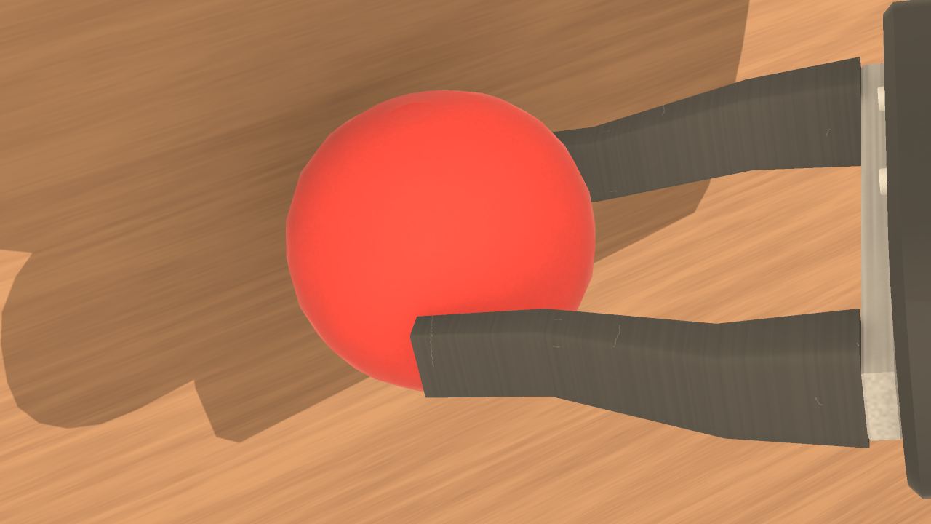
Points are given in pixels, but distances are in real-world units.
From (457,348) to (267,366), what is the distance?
0.302 feet

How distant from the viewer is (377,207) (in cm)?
34.3

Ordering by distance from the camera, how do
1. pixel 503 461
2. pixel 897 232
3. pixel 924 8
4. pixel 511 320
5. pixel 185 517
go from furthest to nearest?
pixel 503 461
pixel 185 517
pixel 924 8
pixel 511 320
pixel 897 232

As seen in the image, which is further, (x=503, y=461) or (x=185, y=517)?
(x=503, y=461)

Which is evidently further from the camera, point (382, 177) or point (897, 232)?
point (382, 177)

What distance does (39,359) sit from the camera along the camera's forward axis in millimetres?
374

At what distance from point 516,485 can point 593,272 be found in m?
0.068

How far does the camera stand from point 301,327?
417mm

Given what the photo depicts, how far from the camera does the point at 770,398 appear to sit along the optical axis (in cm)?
30.9

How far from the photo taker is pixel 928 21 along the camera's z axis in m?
0.366

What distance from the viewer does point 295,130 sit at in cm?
38.6

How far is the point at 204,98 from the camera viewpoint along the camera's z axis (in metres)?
0.367

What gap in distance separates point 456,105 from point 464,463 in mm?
148

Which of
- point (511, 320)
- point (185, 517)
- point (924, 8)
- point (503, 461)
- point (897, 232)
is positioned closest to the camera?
point (897, 232)

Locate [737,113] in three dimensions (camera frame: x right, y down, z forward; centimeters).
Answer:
(6.0, -3.3, 39.2)

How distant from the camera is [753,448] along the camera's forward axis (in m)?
0.566

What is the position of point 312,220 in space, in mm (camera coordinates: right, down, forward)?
(-31, -8, 353)

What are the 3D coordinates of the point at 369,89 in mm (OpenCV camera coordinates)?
(-21, -38, 394)

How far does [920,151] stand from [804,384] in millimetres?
50

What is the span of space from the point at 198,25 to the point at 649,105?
0.459 feet

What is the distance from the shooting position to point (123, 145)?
361 millimetres
